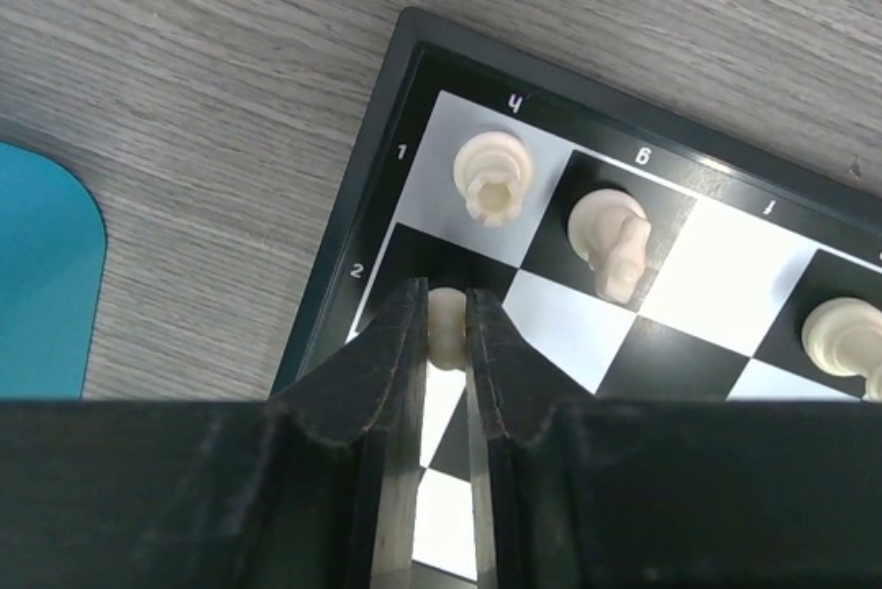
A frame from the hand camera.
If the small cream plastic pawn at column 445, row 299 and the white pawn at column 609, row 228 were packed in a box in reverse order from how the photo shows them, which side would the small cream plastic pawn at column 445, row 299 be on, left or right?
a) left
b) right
b
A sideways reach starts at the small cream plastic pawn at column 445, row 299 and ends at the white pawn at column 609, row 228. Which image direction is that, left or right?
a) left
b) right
b
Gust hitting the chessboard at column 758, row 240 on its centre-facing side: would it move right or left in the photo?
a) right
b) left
a
